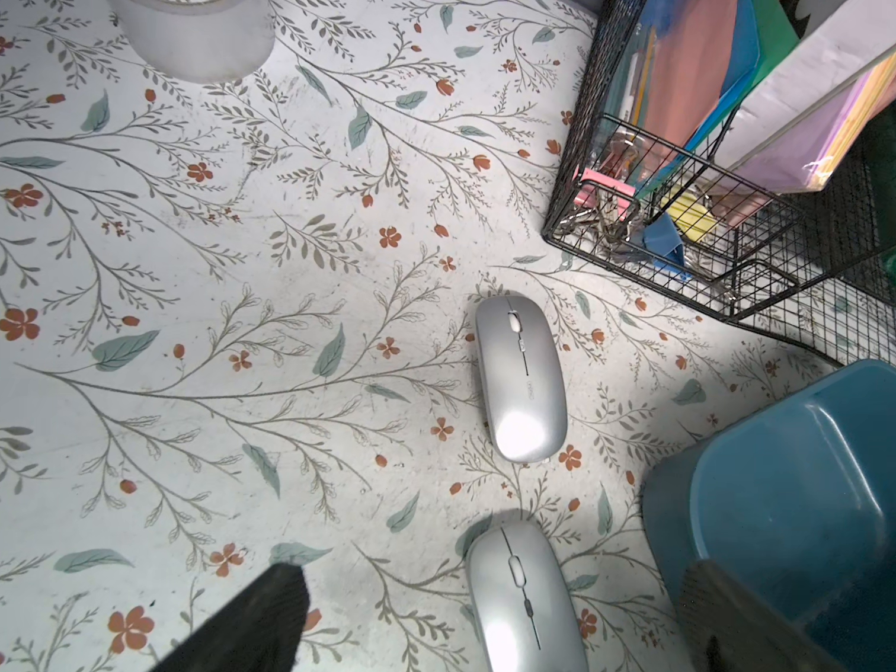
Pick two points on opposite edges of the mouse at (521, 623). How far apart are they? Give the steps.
True span ≈ 5.6 cm
Opposite edges: (479, 635), (573, 609)
Span in the image = sqrt((573 - 479)^2 + (635 - 609)^2) = 98 px
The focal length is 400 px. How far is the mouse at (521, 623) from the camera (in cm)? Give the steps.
Depth = focal length * true span / span in the image = 400 * 5.6 / 98 = 22.9 cm
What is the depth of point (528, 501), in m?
0.266
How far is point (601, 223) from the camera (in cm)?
31.8
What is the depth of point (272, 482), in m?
0.228
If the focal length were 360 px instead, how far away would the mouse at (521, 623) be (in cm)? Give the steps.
Depth = focal length * true span / span in the image = 360 * 5.6 / 98 = 20.6 cm
